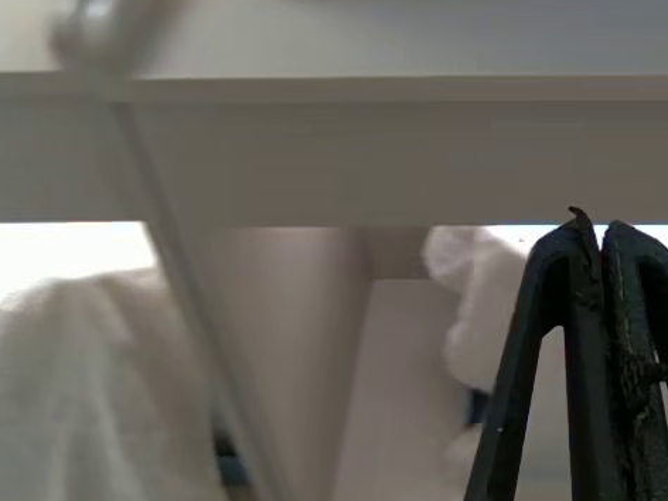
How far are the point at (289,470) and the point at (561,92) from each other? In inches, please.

Around 16.4 in

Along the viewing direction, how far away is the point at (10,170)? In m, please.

Around 0.541 m

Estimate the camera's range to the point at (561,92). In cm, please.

Around 42.9 cm

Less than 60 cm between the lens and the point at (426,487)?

No

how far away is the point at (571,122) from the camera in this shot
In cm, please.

Around 43.8 cm

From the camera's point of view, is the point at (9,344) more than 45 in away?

No

